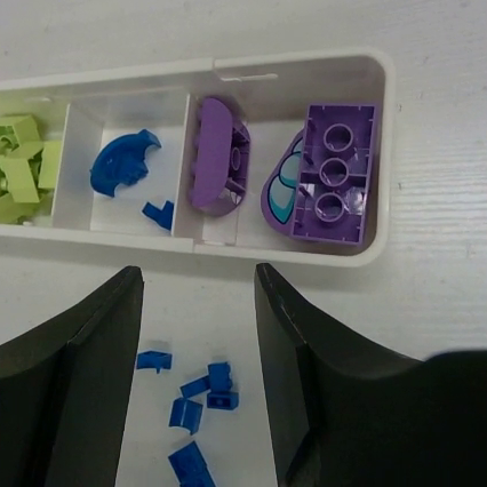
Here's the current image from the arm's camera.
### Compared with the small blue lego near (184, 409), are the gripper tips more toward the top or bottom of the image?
top

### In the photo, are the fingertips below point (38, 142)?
yes

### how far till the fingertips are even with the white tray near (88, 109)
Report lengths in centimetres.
roughly 16.2 centimetres

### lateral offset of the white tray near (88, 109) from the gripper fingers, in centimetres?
left: 7.6 centimetres

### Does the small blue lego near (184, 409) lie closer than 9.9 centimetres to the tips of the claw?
no

